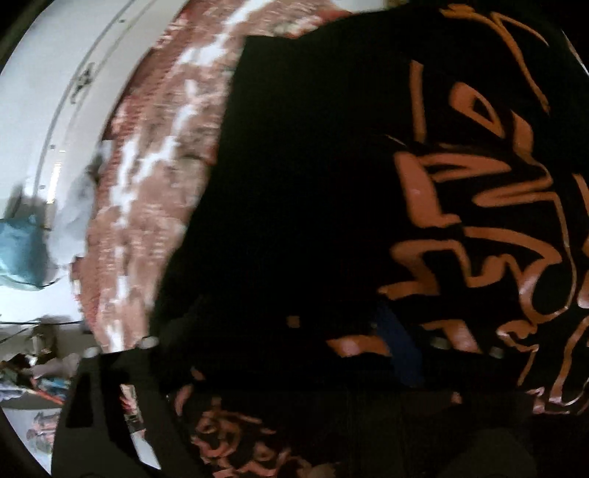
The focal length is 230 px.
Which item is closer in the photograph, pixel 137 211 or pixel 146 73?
pixel 137 211

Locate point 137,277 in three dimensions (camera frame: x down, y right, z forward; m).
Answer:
(0.060, -0.243, 0.281)

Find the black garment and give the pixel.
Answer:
(313,184)

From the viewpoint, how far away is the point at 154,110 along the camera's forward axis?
33.2 centimetres

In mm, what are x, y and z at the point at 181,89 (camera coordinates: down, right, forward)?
(-257, -196, 288)

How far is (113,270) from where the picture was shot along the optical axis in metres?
0.33

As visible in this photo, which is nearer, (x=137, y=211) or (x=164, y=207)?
(x=164, y=207)

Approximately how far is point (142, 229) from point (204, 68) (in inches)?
10.86

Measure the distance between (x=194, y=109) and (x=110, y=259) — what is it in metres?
0.34

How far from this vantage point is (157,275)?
0.830 ft

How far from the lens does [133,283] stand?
286 millimetres

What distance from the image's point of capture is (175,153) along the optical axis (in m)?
0.27

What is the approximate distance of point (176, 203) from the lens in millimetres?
248

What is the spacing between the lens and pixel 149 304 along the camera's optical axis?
0.26m

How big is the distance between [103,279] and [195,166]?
382 millimetres

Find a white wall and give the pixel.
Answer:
(44, 110)

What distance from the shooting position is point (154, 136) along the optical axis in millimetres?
311

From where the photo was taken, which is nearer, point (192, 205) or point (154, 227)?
point (192, 205)

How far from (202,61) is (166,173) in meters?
0.21
